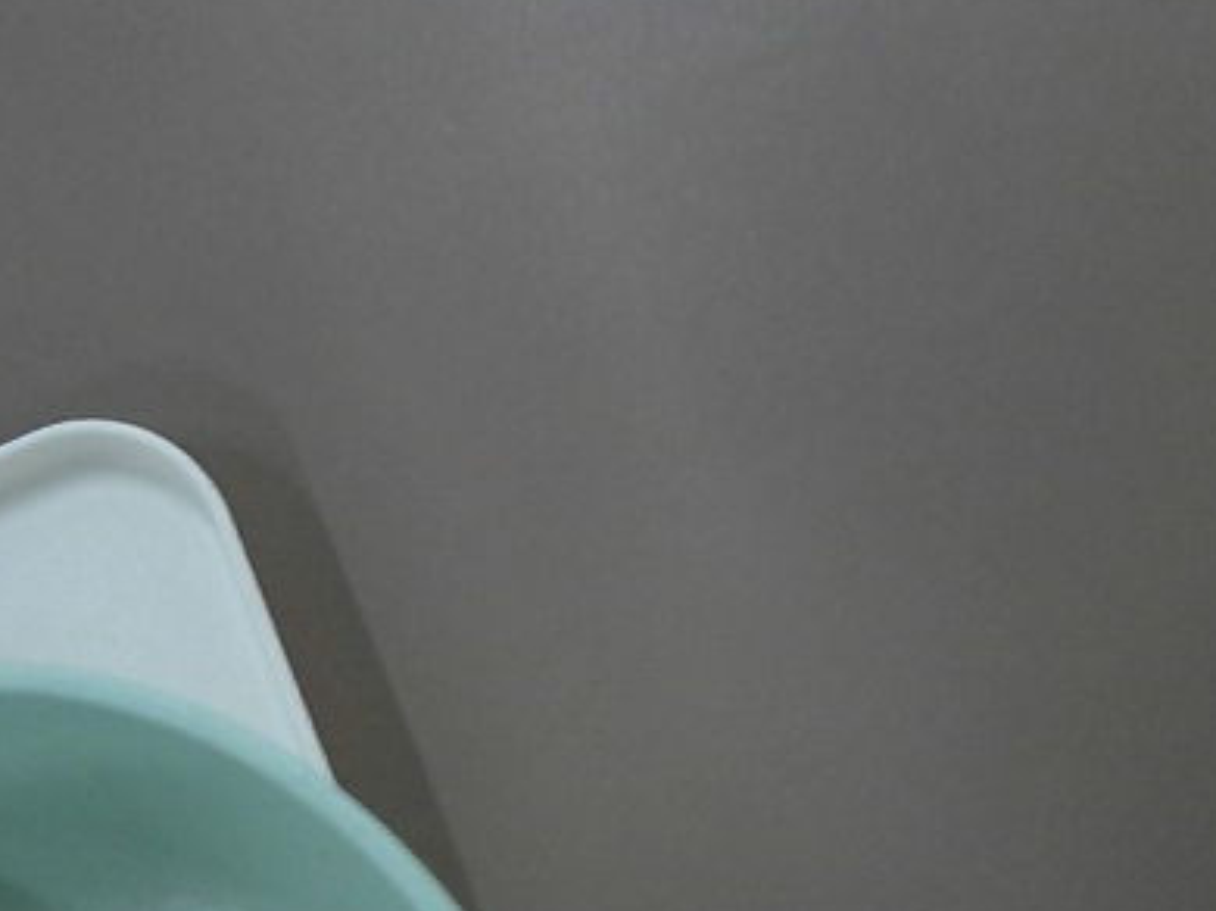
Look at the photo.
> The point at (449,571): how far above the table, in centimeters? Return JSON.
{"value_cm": 0.0}
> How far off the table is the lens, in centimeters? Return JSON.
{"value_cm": 32.1}
